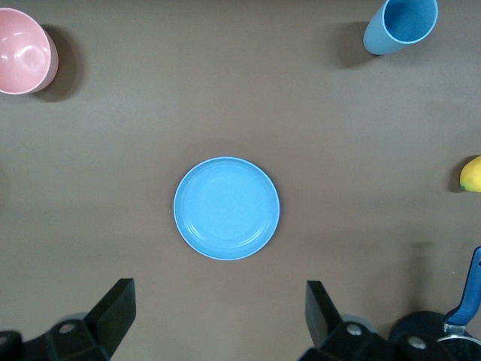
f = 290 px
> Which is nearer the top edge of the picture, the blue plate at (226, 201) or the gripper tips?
The blue plate at (226, 201).
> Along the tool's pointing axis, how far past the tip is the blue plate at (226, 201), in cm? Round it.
Roughly 40 cm.
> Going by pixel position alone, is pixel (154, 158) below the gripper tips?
No.
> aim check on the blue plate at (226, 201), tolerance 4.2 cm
Yes.
